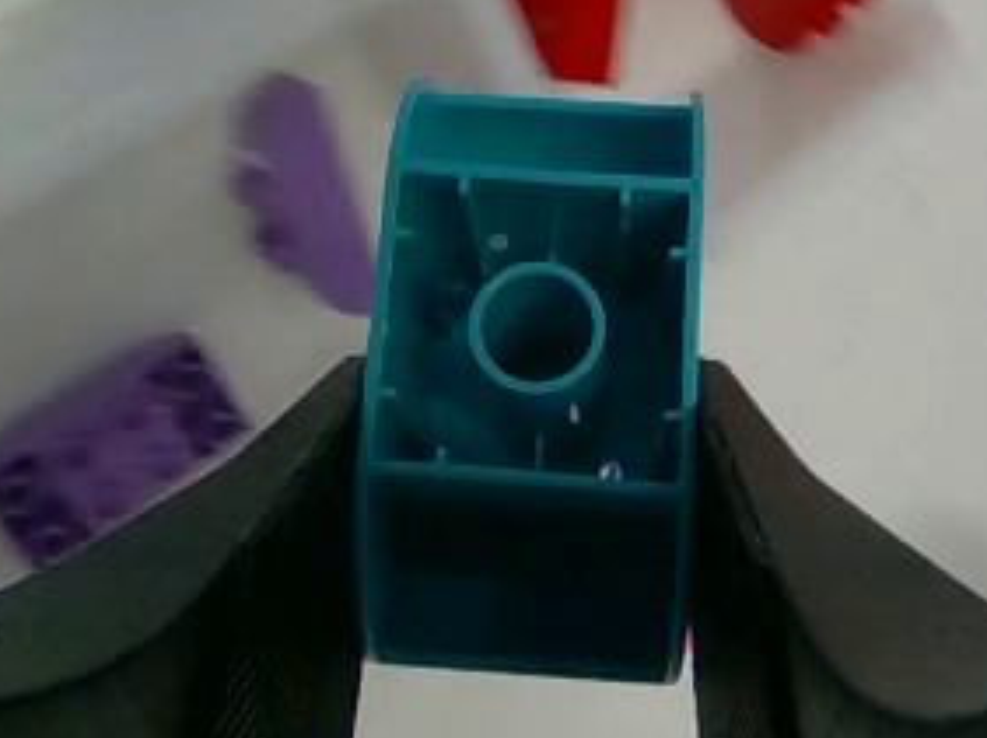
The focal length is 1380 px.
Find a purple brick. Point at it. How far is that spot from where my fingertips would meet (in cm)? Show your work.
Where the fingertips would meet: at (532, 378), depth ≈ 14.9 cm
Purple brick: at (138, 424), depth ≈ 34.0 cm
Ahead = object depth − fingertip depth = 34.0 − 14.9 = 19.1 cm
Right of the fingertips ≈ -10.6 cm
Down from the fingertips ≈ 3.5 cm
Distance = √(ahead² + right² + down²) = √(19.1² + (-10.6)² + 3.5²) = 22.1 cm
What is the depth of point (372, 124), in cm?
38.3
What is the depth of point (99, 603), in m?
0.081
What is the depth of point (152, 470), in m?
0.342
